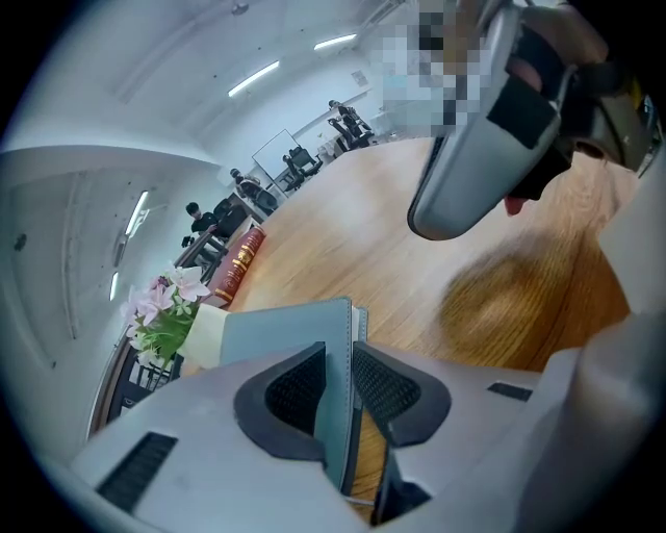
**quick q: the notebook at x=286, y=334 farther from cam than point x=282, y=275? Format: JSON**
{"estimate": false}

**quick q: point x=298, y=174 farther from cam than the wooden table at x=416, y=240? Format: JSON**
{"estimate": true}

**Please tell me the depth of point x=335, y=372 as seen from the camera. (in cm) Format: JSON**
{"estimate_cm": 10.5}

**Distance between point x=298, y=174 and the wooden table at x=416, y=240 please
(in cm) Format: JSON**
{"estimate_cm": 424.9}

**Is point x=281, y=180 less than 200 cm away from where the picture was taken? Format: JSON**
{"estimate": false}

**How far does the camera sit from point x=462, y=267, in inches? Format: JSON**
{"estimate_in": 4.0}

